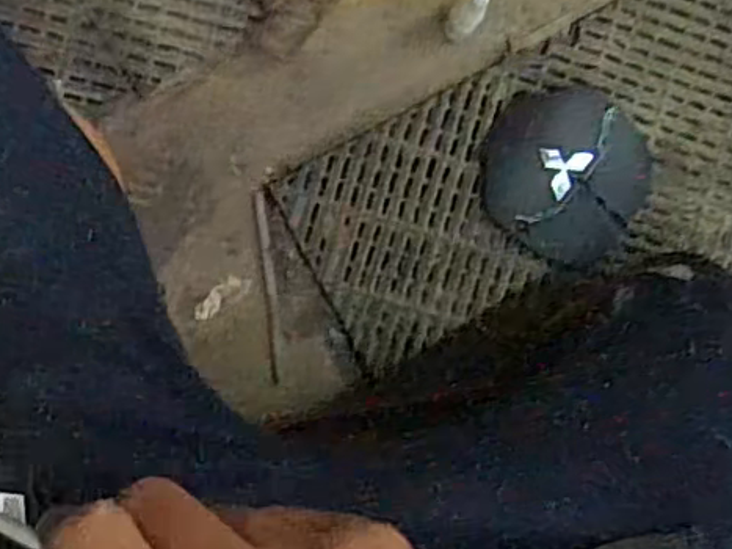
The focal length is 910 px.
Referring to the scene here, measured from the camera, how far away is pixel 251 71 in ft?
2.332

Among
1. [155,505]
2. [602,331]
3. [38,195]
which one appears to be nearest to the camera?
[155,505]

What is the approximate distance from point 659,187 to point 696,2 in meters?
0.150

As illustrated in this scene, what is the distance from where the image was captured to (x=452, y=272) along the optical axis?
0.730 m

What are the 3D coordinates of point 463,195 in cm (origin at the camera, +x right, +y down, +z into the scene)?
(7.8, -6.3, 72.8)

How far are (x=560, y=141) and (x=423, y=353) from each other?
200 mm

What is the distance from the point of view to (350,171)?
0.716 metres

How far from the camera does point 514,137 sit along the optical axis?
72.6cm

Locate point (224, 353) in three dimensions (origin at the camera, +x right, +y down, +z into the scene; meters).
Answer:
(-0.114, 0.064, 0.732)

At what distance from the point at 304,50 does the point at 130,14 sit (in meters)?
0.133

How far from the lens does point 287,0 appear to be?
681mm

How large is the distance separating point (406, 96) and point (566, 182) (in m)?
0.145

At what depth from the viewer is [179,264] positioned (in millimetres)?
725

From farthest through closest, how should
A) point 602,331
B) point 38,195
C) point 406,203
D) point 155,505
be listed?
point 406,203 → point 602,331 → point 38,195 → point 155,505

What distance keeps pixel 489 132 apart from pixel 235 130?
20.1 cm

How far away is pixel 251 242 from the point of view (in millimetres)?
730

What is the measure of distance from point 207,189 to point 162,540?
52.2 centimetres

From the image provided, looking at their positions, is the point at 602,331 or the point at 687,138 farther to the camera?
the point at 687,138

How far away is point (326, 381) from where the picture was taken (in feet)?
2.403

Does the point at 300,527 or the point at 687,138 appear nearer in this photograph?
the point at 300,527

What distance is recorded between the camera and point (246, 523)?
24.7cm

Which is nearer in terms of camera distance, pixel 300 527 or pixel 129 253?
pixel 300 527

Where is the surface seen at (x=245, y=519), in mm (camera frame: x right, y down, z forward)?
(-33, 68, 249)
